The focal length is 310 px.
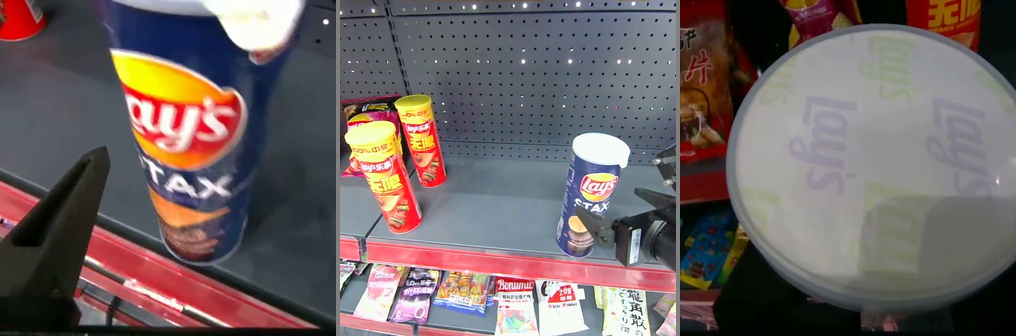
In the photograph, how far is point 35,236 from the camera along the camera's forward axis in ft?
0.288

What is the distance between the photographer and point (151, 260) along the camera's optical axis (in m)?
0.223

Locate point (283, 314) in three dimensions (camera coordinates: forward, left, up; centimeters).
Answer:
(19.4, -7.7, -9.8)

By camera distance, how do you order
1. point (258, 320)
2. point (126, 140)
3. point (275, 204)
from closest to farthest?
1. point (258, 320)
2. point (275, 204)
3. point (126, 140)

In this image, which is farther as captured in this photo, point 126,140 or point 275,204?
point 126,140

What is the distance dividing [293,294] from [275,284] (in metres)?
0.013

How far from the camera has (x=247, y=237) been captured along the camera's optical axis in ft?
0.739

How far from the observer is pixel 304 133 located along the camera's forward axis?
0.278m

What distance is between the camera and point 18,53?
0.370 m

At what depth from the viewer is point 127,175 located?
264 millimetres

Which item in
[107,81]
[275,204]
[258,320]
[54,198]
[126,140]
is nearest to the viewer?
[54,198]

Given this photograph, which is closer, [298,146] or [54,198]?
[54,198]

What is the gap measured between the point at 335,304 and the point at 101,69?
12.39 inches

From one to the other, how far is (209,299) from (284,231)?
0.250 feet

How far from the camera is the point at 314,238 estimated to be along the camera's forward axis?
0.221 metres

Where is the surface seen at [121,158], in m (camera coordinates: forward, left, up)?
(0.274, 0.040, 0.008)

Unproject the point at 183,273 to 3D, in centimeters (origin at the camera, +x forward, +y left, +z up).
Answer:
(21.6, -1.1, -7.5)

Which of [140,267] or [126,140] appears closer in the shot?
[140,267]

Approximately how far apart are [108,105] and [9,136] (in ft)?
0.308

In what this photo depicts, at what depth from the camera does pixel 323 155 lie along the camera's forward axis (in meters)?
0.263

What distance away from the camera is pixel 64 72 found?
1.137 feet

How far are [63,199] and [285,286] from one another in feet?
0.559

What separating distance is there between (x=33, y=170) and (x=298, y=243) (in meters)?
0.224
